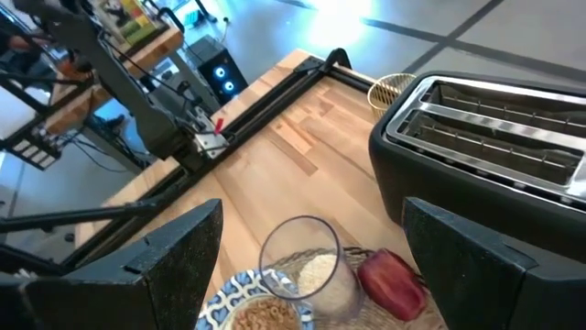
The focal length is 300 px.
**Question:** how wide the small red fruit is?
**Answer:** 5.4 cm

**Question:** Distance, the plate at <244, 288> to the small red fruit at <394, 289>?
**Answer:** 21.1 cm

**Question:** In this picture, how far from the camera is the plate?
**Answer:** 42.9 cm

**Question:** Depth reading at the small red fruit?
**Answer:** 32.9 cm

